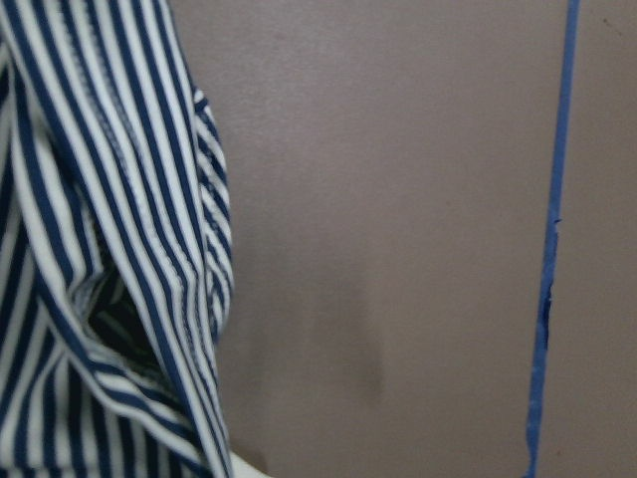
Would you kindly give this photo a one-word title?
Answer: Stripes
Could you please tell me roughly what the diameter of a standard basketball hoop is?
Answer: A standard basketball hoop is about 46 centimetres (18 inches) in diameter.
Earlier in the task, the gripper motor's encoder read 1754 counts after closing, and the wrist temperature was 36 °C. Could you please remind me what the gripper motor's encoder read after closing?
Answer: The gripper motor's encoder read 1754 counts after closing.
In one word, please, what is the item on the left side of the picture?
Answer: Fabric
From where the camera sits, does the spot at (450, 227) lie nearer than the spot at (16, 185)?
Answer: no
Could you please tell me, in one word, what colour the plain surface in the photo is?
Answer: Brown
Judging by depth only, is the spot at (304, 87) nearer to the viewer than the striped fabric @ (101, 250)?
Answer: no
